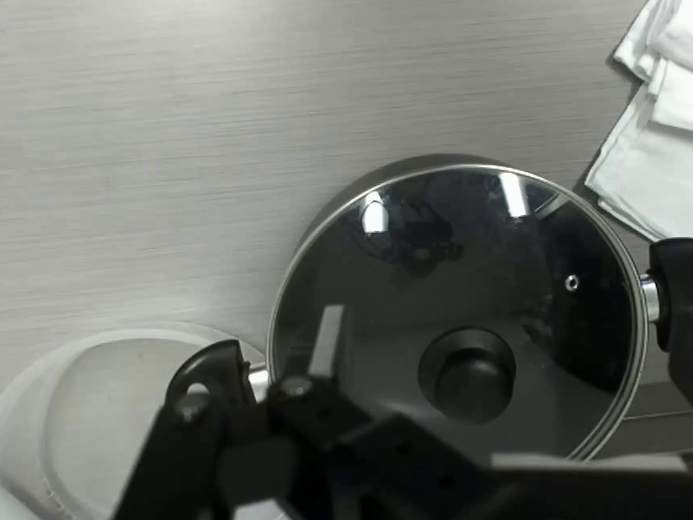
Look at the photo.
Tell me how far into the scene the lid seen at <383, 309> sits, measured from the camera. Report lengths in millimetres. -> Around 362 mm.
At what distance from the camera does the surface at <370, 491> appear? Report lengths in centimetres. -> Approximately 9.2 cm.
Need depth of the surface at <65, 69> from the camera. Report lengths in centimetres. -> 43.2 cm, roughly.
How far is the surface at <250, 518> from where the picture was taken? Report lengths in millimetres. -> Around 529 mm.
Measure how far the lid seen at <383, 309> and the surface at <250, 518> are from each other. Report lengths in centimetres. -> My estimate is 28.1 cm.
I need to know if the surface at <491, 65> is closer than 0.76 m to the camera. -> Yes
